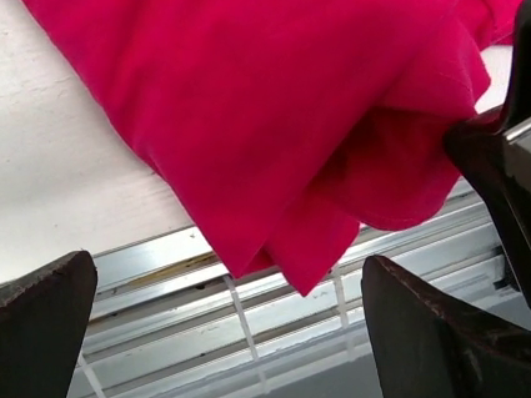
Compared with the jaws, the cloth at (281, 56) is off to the right.
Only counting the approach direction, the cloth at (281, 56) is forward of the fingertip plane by 3.1 in.
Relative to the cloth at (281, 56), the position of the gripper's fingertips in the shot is lower.
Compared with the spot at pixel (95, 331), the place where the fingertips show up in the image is higher.
